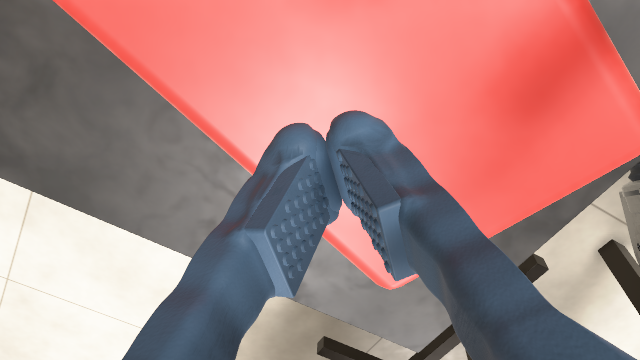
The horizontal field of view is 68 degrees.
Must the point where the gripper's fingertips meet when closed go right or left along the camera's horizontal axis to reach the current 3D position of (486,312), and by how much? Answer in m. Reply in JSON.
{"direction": "right", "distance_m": 0.021}

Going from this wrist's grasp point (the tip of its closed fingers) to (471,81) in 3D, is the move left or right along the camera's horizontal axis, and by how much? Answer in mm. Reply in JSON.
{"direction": "right", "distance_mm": 58}

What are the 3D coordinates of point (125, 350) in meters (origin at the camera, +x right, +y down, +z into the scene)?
(-0.719, 0.630, 1.747)

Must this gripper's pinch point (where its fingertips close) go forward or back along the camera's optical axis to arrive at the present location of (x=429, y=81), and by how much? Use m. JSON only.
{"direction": "forward", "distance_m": 0.059}

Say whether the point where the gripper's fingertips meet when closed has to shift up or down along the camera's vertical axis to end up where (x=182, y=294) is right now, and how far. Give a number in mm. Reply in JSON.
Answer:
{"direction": "down", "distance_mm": 28}

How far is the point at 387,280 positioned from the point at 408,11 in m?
0.144

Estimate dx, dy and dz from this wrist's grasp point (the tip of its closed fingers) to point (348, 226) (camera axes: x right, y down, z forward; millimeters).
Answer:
(10, 30, 104)

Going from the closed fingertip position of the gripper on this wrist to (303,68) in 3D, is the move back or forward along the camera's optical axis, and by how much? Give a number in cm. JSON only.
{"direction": "forward", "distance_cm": 5.8}

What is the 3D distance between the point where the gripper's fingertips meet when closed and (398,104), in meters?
0.077

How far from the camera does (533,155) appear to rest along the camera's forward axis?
0.213 metres

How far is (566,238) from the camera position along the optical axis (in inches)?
53.95

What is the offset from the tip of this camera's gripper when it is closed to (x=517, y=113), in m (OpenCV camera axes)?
(0.080, -0.022, 0.066)

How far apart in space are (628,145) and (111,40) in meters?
0.225

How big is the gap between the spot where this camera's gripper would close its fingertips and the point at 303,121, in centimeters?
7.5

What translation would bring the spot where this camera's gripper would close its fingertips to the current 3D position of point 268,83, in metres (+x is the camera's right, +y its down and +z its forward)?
(-0.026, -0.034, 0.063)

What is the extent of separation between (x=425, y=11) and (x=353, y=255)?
0.129 m

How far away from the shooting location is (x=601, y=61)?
0.189 m

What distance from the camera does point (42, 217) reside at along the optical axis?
55.14 inches

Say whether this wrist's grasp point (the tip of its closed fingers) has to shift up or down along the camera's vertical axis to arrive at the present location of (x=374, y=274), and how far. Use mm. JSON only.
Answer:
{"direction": "down", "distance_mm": 58}

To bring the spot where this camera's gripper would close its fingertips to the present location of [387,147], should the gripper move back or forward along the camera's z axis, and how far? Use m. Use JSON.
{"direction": "back", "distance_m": 0.022}
